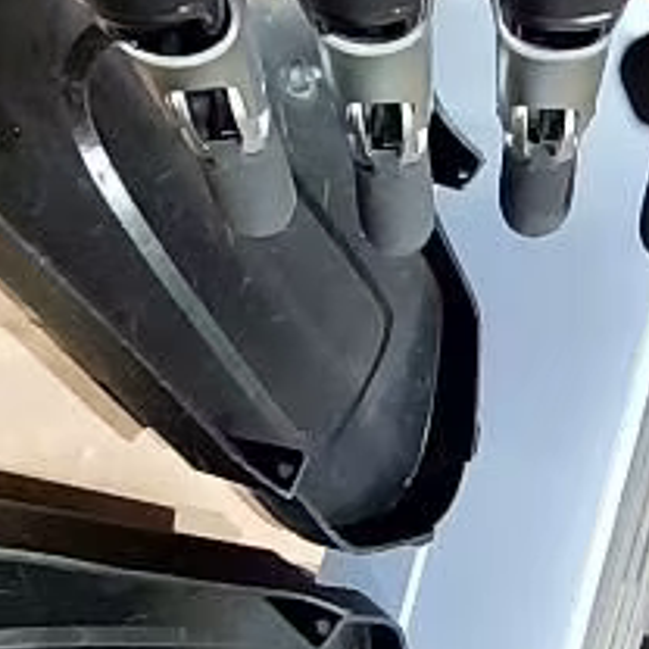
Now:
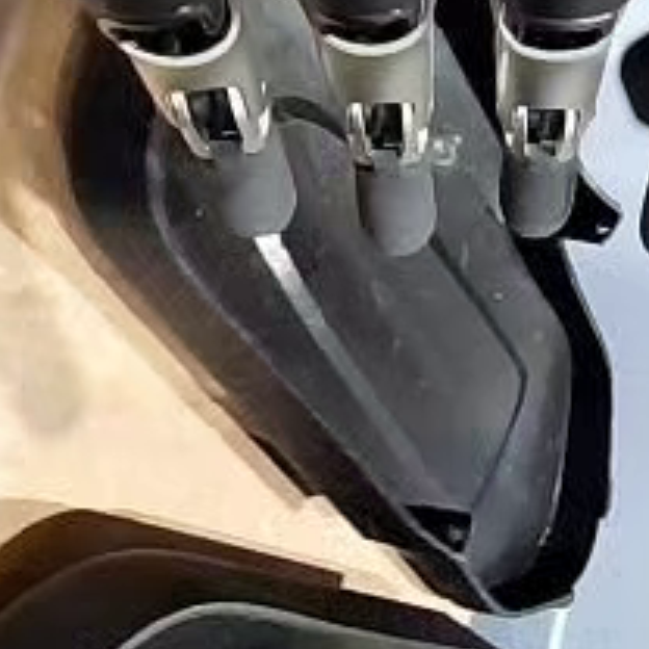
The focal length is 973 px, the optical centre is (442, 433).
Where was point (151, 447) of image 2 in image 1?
out of view
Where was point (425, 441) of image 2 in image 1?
[275, 377]
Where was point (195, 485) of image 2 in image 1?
[9, 408]
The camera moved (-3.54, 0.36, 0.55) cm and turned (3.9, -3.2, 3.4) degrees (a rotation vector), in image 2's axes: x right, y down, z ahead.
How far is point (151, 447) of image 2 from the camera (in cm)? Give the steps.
Match in image 1: out of view, so can't triangulate
Depth ~ 26.4 cm
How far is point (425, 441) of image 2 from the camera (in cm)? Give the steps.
Match in image 1: (275, 377)
Lens distortion: small
Without the rotation = (275, 377) rotated by (-3.9, 3.2, -3.4) degrees = (330, 452)
Parallax in x = 330 - 425 = -95 px
Pixels from centre = 330 - 442 = -112 px
Depth = (focal length * move right - pixels from centre * move ahead) / parallax = (973 * (-3.54) - (-112) * 0.55) / (-95) = (-3444.42 - (-61.6)) / (-95) = -3382.82 / (-95) = 35.6 cm
